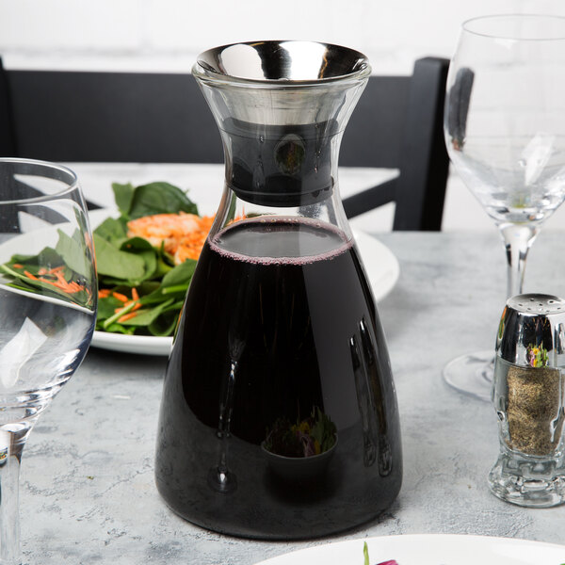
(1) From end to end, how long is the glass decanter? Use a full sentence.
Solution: The length of the glass decanter is about 243 millimeters.
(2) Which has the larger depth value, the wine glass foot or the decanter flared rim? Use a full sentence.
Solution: Between the wine glass foot and the decanter flared rim, the object deeper in the scene is the wine glass foot.
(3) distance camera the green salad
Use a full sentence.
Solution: The z-distance from the camera to the green salad is 912 millimeters.
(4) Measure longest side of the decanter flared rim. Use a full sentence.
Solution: The span of the decanter flared rim along its longest direction is 89 millimeters.
